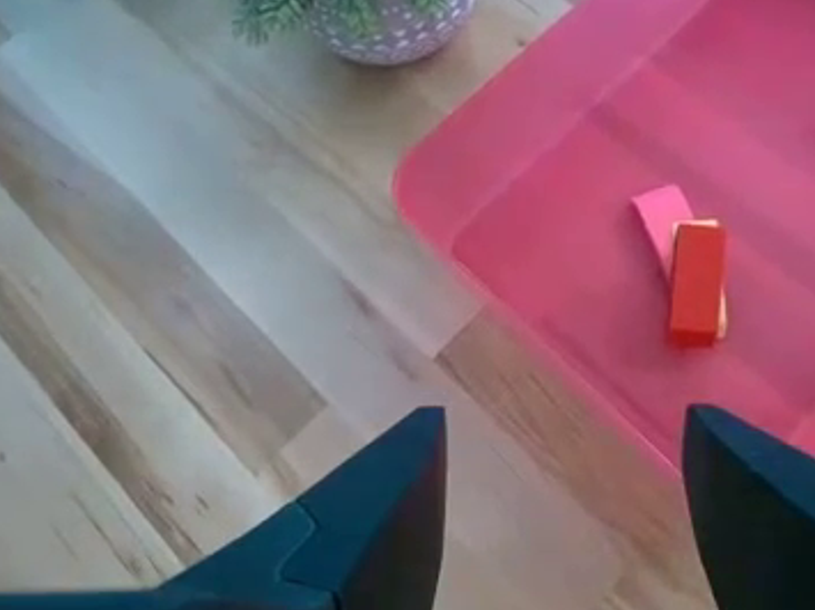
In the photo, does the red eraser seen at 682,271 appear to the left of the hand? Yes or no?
No

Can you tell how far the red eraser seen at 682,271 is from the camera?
0.306 m

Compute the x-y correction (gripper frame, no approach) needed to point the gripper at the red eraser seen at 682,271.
0.062 m right; 0.037 m down

